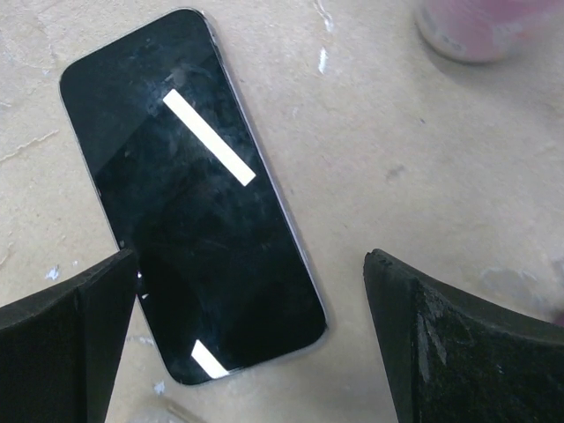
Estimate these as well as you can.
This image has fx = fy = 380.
Q1. Straight-line distance, gripper fingertips to the small pink bottle in millimetres? Answer in JSON.
A1. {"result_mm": 107}

Q2. What's the lateral misalignment of the phone at pixel x=194, y=209 relative to the jaws in millimetres? Answer in JSON. Use signs: + is left.
A2. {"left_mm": 23}

Q3. At what distance from the camera does the phone at pixel x=194, y=209 appear in millimetres? Answer in JSON.
A3. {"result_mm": 157}

